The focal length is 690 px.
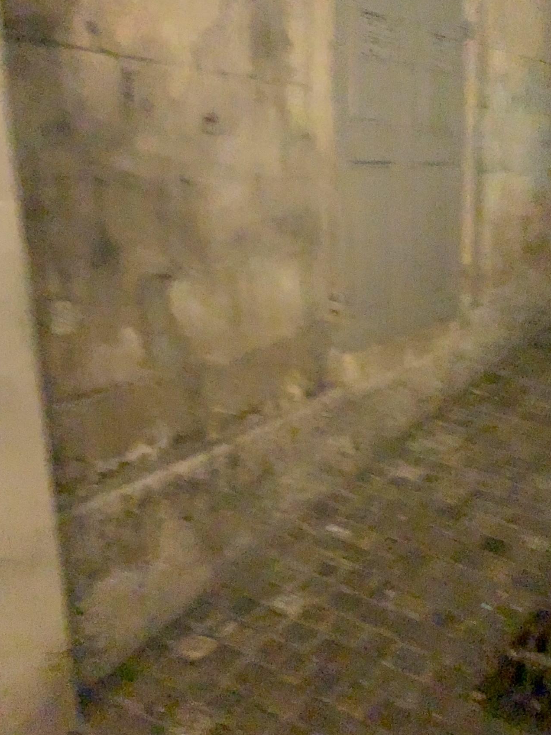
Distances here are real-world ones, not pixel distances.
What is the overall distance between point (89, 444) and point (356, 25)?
200 cm

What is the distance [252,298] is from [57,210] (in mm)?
861

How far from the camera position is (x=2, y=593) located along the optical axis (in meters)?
1.69

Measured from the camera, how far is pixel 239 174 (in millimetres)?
2341

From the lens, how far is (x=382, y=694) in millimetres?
1884

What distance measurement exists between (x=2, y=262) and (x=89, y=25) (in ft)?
2.30

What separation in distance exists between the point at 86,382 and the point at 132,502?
43cm

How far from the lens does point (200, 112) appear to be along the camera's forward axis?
216 cm

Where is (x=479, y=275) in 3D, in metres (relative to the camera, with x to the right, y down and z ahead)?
(1.21, -0.54, 4.09)

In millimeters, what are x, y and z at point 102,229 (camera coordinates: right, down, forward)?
(-486, -387, 1922)

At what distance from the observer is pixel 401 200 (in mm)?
3267

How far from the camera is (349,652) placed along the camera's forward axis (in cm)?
203

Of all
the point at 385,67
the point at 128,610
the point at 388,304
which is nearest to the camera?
the point at 128,610

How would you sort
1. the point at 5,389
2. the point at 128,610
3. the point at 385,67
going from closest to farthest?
1. the point at 5,389
2. the point at 128,610
3. the point at 385,67

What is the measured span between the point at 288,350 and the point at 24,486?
124cm

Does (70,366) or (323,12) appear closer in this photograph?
(70,366)

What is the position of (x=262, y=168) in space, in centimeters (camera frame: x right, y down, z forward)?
(-5, -71, 243)

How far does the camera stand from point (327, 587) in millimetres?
2308

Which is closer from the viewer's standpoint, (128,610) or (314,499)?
(128,610)

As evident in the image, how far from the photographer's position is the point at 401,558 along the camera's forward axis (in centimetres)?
243

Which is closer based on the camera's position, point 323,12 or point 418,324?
point 323,12

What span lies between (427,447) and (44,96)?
2193 mm

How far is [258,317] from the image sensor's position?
8.28 ft
